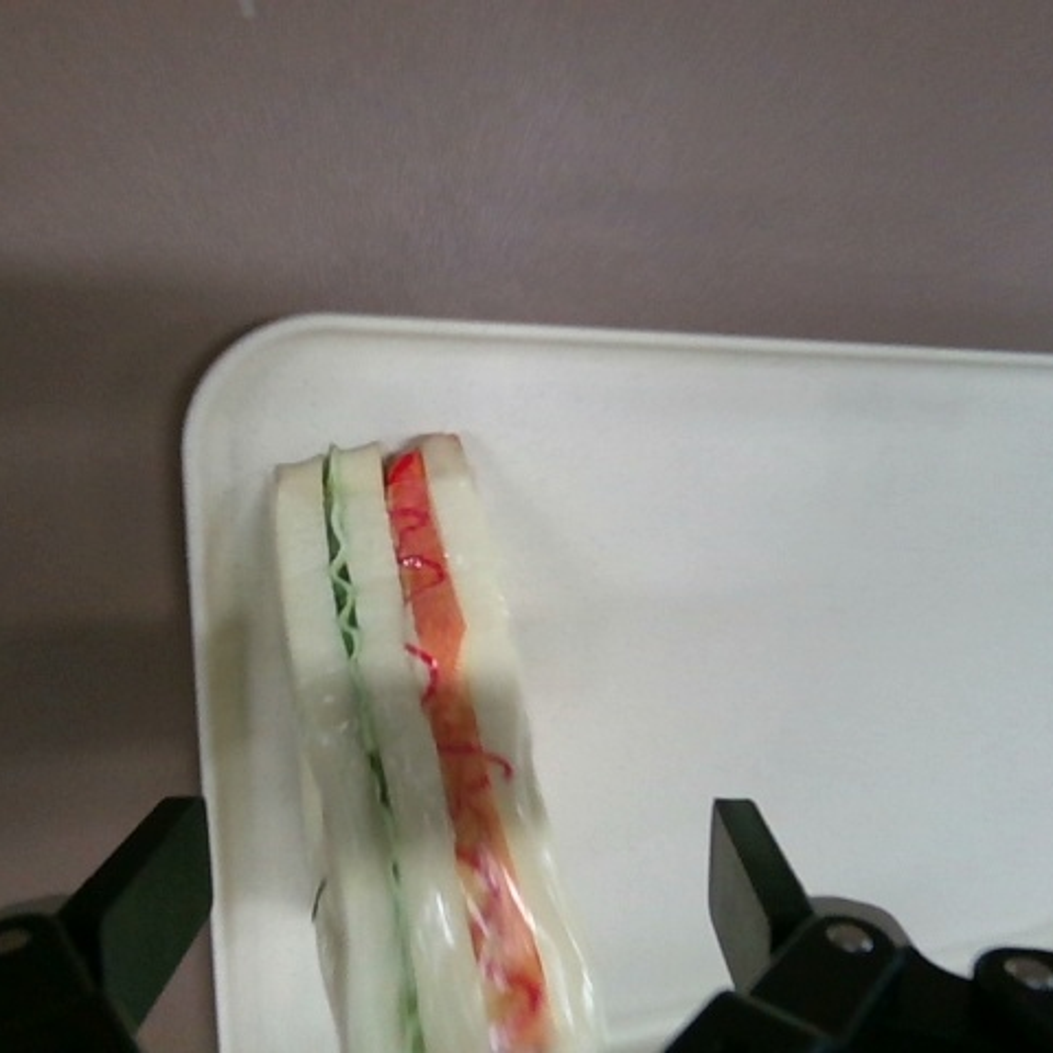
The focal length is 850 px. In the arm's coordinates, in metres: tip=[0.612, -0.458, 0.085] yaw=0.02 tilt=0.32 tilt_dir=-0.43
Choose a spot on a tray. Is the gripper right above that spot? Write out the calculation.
Tray: pixel (854, 637)
Going straight down, the gripper lands at: (454, 777)
Error right in the image: about 0.155 m
Error up in the image: about -0.021 m (measured parallel to the ground, though from here the point appears above the landing spot)
Image right, in the arm's axes = (cos(yaw), sin(yaw)) = (cos(0.02), sin(0.02)) = (1.000, 0.020)
Image up, in the arm's axes = (-sin(yaw), cos(yaw)) = (-0.020, 1.000)
Move = error right * image right + error up * image up = 0.155 * (1.000, 0.020) + (-0.021) * (-0.020, 1.000) = (0.155, -0.018) m
Goal = tip + move = (0.612, -0.458) + (0.155, -0.018) = (0.767, -0.476) m
Distance to move = sqrt(0.155^2 + (-0.018)^2) = 0.156 m
Lined up (within 0.02 m)? 0.156 >= 0.02, so no
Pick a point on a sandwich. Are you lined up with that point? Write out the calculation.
Sandwich: pixel (411, 749)
Going straight down, the gripper lands at: (454, 777)
Error right in the image: about -0.008 m
Error up in the image: about 0.004 m
Image right, in the arm's axes = (cos(yaw), sin(yaw)) = (cos(0.02), sin(0.02)) = (1.000, 0.020)
Image up, in the arm's axes = (-sin(yaw), cos(yaw)) = (-0.020, 1.000)
Move = error right * image right + error up * image up = -0.008 * (1.000, 0.020) + 0.004 * (-0.020, 1.000) = (-0.008, 0.004) m
Goal = tip + move = (0.612, -0.458) + (-0.008, 0.004) = (0.604, -0.454) m
Distance to move = sqrt((-0.008)^2 + 0.004^2) = 0.009 m
Lined up (within 0.02 m)? 0.009 < 0.02, so yes
